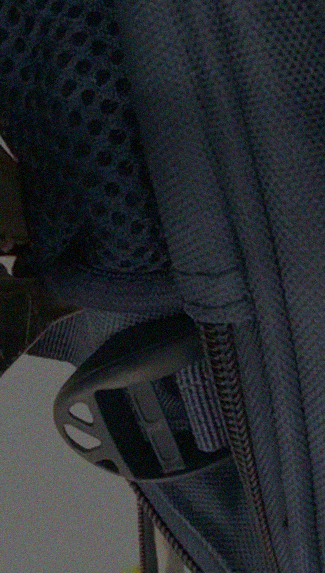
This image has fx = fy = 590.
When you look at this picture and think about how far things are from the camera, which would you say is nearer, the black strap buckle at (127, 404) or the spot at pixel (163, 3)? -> It looks like the spot at pixel (163, 3) is nearer.
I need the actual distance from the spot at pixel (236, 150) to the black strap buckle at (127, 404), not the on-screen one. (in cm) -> Close to 6.9 cm.
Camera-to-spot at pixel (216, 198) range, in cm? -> Depth: 9.0 cm.
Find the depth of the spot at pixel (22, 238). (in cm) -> It's 9.3 cm away.
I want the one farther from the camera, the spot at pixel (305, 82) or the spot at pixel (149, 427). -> I'd go with the spot at pixel (149, 427).
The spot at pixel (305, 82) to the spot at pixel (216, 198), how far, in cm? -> Roughly 2.1 cm.
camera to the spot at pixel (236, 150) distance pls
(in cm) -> Roughly 8.4 cm from the viewpoint.
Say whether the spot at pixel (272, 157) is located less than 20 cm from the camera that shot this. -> Yes
